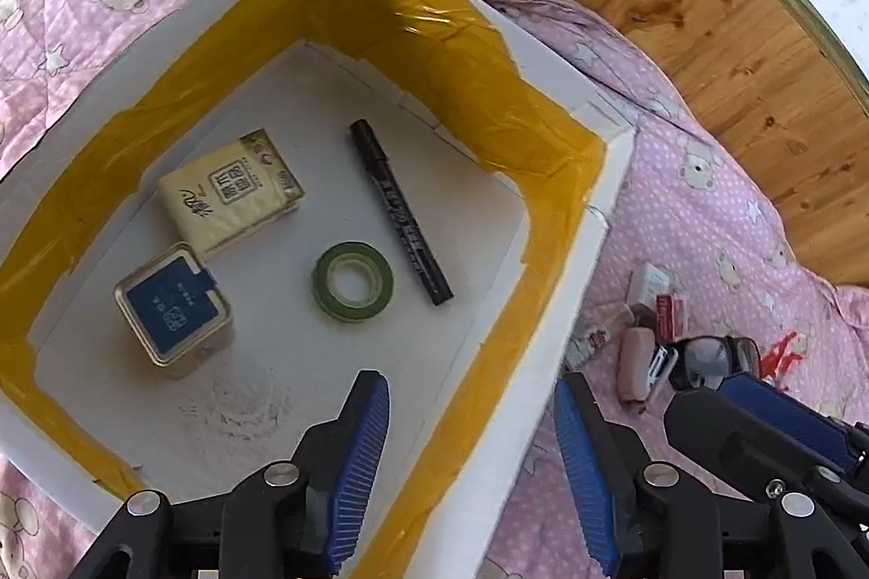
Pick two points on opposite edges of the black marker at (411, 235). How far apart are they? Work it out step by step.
Actual span ≈ 13.5 cm
Edges: (356, 121), (444, 302)
Span in pixels = √((444 − 356)² + (302 − 121)²) = 201 px
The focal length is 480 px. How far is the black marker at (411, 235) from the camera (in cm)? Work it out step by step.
Depth = focal length × actual span / span in pixels = 480 × 13.5 / 201 = 32.2 cm
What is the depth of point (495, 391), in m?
0.216
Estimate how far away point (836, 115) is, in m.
0.381
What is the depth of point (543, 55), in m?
0.261
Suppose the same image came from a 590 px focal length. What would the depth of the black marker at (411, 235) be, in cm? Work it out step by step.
Depth = focal length × actual span / span in pixels = 590 × 13.5 / 201 = 39.6 cm
